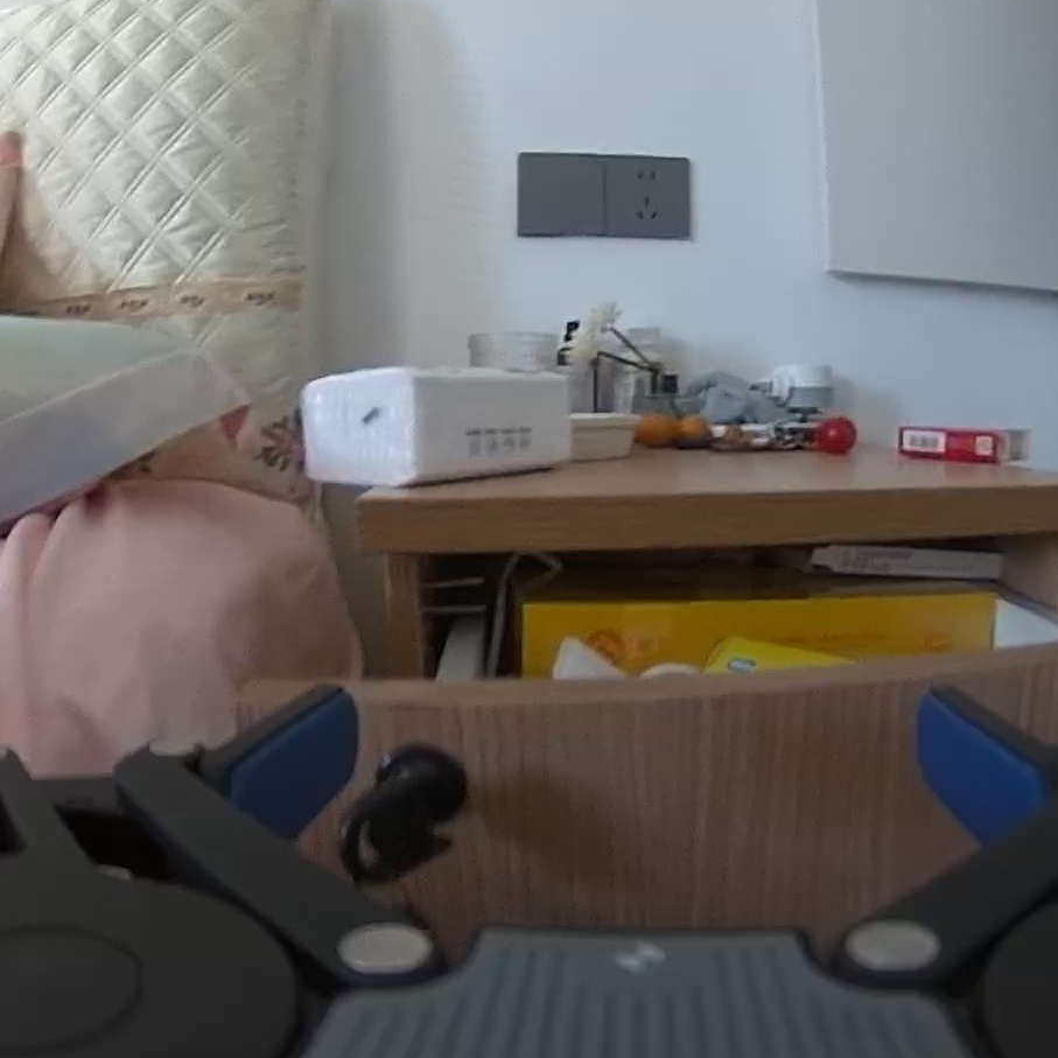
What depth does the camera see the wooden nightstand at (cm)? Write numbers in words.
thirty-nine centimetres
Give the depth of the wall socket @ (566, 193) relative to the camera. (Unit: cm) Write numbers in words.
eighty centimetres
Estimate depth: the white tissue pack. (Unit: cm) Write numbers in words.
forty-two centimetres
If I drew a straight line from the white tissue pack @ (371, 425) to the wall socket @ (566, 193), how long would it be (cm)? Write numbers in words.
forty-seven centimetres
